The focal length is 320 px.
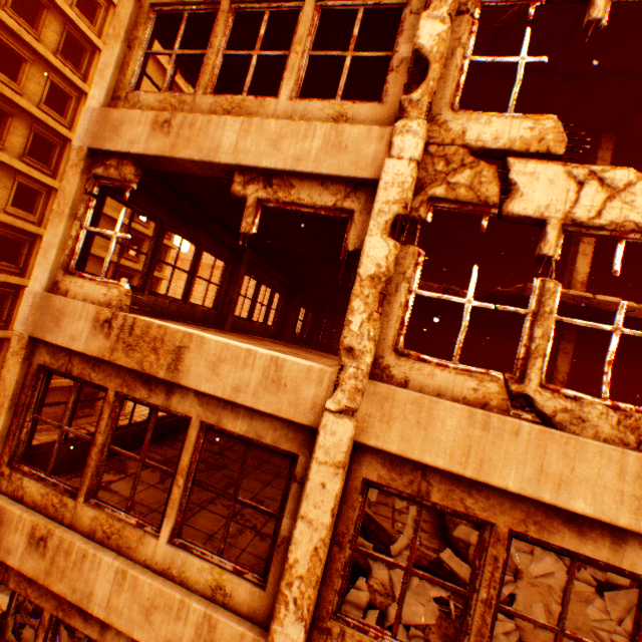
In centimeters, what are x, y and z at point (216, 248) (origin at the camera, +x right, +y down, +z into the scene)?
(-282, -196, 864)

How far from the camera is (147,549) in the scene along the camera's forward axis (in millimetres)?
4062

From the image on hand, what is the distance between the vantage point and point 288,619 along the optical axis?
3.38 meters

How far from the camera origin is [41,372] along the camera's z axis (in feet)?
16.0

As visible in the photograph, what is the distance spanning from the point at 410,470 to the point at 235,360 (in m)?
2.38

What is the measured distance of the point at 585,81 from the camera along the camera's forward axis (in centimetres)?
848

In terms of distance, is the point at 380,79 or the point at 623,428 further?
the point at 380,79

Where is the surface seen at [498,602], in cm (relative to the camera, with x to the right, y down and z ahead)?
(177, 282, 321)

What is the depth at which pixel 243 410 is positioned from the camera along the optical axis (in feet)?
13.1

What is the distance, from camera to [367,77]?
638 cm

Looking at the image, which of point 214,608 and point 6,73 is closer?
point 214,608

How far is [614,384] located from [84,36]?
3441 cm

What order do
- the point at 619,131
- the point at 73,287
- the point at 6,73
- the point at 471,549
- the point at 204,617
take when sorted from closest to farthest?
the point at 204,617 < the point at 73,287 < the point at 471,549 < the point at 619,131 < the point at 6,73

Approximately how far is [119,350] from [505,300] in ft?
29.8

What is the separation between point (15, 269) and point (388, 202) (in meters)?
23.1

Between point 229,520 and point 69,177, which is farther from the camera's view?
point 69,177

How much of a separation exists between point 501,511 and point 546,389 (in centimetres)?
131

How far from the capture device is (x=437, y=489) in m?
3.39

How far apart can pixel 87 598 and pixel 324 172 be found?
20.1ft

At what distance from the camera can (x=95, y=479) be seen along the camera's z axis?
4.43 m

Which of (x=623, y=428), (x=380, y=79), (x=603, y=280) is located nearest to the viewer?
(x=623, y=428)

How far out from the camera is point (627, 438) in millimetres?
3059

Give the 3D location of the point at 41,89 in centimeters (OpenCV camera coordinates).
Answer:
(-1524, -1262, 1752)
